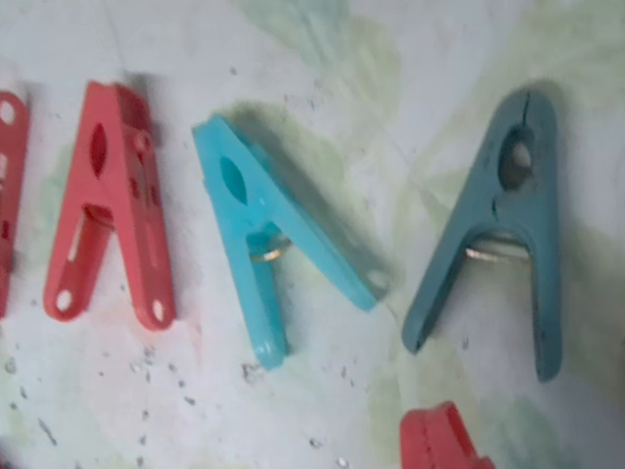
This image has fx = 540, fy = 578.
(1) camera to pixel (495,435) distance pls
In inches, please. Leave out the unit.
Solution: 4.8
(2) Guess how far pixel (75,362) is from the lens. In inches, please. Leave out the unit.
Solution: 6.3
(3) Depth reading at pixel (624,23)? In inches, please. Leave out the unit.
Solution: 4.9
(4) Range to pixel (128,319)? In inches, please. Leave out the unit.
Solution: 6.2
(5) How far are pixel (128,319) and pixel (624,23) from each other? In inches, please. Leave out the unit.
Solution: 5.5
